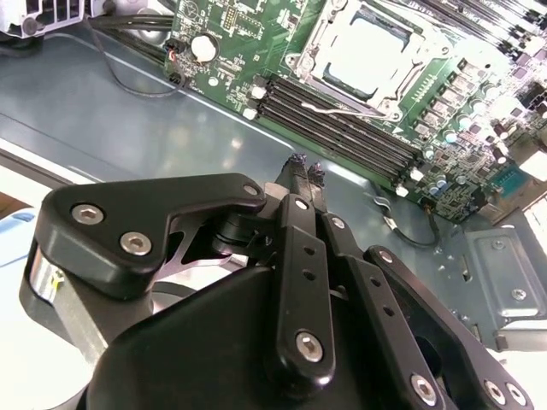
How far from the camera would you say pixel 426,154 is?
274 millimetres.

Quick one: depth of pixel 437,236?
284 millimetres.

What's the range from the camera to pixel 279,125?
293 millimetres.

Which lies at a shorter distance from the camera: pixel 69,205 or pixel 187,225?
Pixel 69,205.

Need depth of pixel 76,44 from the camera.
272 millimetres.

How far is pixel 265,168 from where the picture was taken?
264 millimetres.

